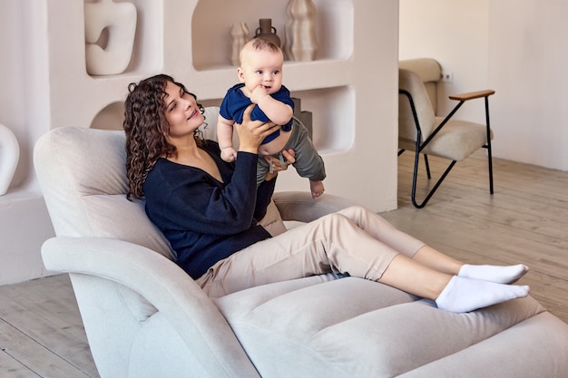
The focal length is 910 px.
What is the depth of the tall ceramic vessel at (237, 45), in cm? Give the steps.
Edges: (238, 22), (238, 65)
Real size ≈ 22.5 cm
Size in the image = 65 − 22 = 43 px
Distance = focal length × real size / size in the image = 910 × 22.5 / 43 = 476.2 cm
